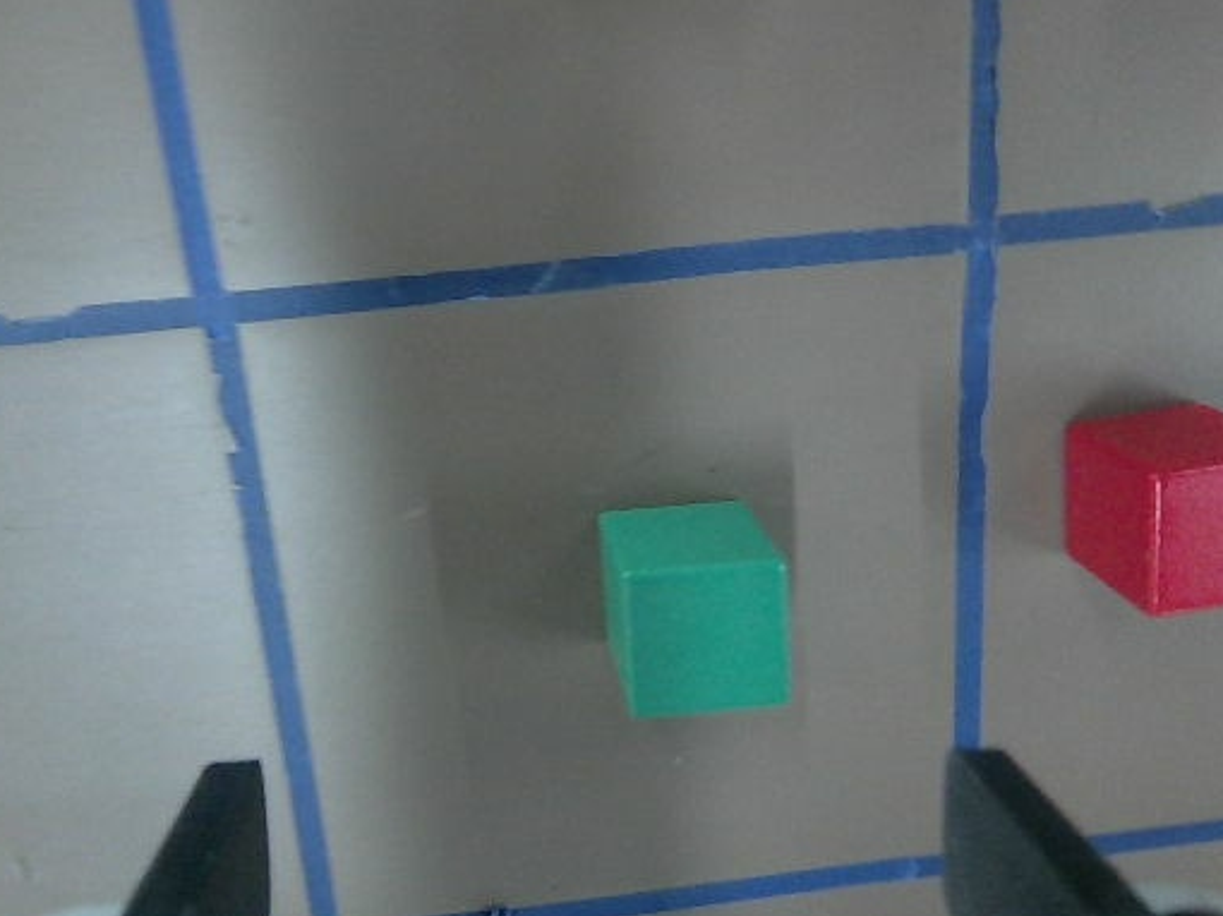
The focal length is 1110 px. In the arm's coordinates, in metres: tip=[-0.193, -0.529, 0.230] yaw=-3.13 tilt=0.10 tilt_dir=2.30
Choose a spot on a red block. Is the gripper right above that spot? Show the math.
Red block: pixel (1169, 507)
Where the gripper would land: (509, 440)
Error right in the picture ≈ 0.193 m
Error up in the picture ≈ -0.016 m
Picture right, in the arm's axes = (cos(yaw), sin(yaw)) = (cos(-3.13), sin(-3.13)) = (-1.000, -0.012)
Picture up, in the arm's axes = (-sin(yaw), cos(yaw)) = (0.012, -1.000)
Move = error right × picture right + error up × picture up = 0.193 × (-1.000, -0.012) + (-0.016) × (0.012, -1.000) = (-0.193, 0.014) m
Target = tip + move = (-0.193, -0.529) + (-0.193, 0.014) = (-0.386, -0.515) m
Length of the move = √((-0.193)² + 0.014²) = 0.194 m
Lined up (within 0.02 m)? 0.194 ≥ 0.02, so no
